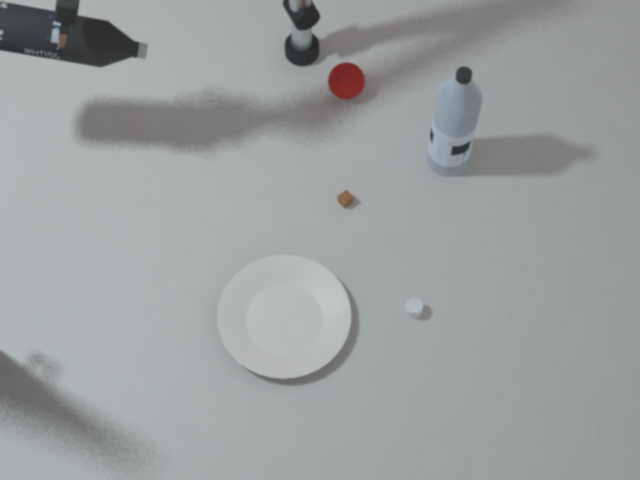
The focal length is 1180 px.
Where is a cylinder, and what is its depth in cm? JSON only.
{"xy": [413, 307], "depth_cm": 228.1}
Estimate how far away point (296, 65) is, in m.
2.56
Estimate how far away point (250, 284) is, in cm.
231.8
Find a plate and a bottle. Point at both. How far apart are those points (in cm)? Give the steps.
Plate: pixel (284, 316), depth ≈ 229.6 cm
Bottle: pixel (454, 124), depth ≈ 226.4 cm
Gap in the image plane ≈ 49.5 cm
Depth gap = 229.6 - 226.4 = 3.2 cm
Total distance = √(gap in the image plane² + depth gap²) = √(49.5² + 3.2²) = 49.6 cm
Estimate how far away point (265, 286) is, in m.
2.32
